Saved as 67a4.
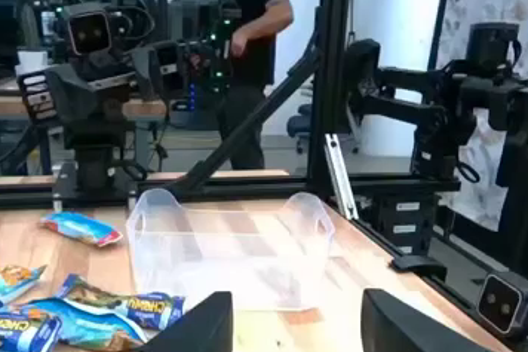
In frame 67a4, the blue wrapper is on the left.
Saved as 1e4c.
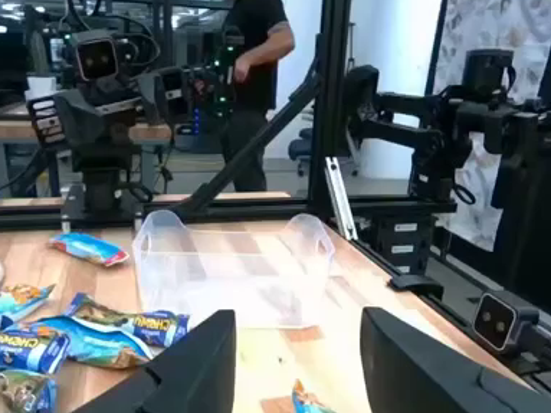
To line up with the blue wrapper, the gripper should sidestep left.
